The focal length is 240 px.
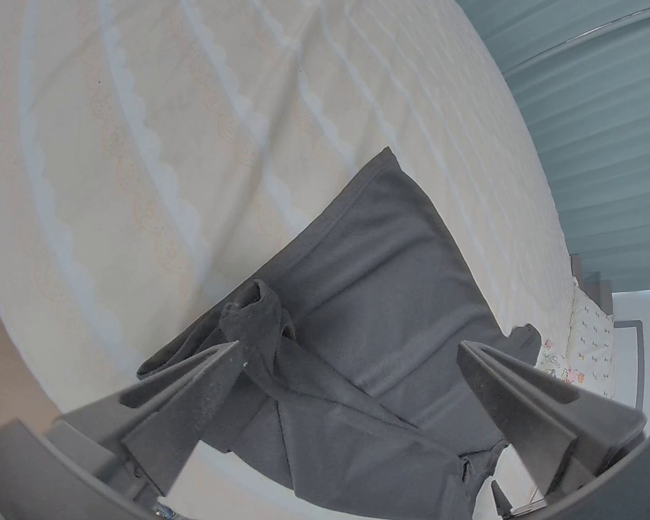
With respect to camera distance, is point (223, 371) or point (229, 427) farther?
point (229, 427)

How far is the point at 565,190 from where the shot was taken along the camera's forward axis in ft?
3.16

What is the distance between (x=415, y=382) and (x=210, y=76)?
339 mm

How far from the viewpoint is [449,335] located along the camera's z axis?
260 millimetres

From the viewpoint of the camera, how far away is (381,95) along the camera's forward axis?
0.787 feet

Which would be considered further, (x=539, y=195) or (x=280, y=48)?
(x=539, y=195)

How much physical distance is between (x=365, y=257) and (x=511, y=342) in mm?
374

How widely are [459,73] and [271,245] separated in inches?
22.64

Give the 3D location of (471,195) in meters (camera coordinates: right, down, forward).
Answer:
(0.233, -0.098, 0.327)

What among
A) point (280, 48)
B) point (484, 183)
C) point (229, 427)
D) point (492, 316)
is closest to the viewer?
point (229, 427)

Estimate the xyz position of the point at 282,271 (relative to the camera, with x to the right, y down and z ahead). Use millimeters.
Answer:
(-30, 8, 169)

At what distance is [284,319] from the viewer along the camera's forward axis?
160 mm

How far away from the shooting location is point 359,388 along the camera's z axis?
191 mm

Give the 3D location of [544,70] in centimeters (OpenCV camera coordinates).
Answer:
(111.3, -94.3, 67.0)

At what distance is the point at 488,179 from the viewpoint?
14.73 inches

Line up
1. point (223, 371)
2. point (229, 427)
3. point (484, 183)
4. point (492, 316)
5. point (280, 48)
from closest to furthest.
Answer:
point (223, 371)
point (229, 427)
point (280, 48)
point (492, 316)
point (484, 183)

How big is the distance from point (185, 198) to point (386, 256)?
0.17m

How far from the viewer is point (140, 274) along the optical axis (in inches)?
5.01

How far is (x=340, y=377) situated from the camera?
0.18 meters

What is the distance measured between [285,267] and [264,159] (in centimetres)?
8.1

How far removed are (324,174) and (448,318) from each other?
0.22m

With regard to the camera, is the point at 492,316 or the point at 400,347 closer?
the point at 400,347

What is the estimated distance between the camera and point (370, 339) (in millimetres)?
201
